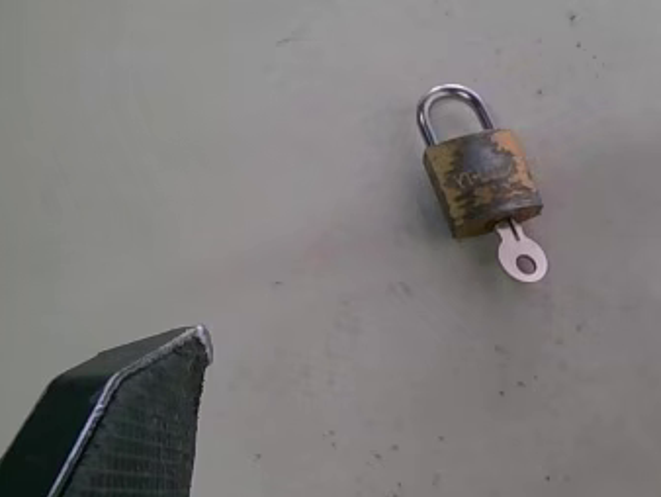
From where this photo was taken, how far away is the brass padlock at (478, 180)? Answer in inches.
Around 7.6 inches.

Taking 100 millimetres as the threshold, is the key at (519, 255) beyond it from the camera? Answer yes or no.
Yes.

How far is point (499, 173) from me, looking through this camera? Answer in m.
Around 0.194 metres.

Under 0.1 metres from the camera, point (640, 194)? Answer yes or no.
No.

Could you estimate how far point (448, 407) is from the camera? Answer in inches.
Around 6.9 inches.

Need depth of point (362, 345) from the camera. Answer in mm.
Around 184 millimetres.

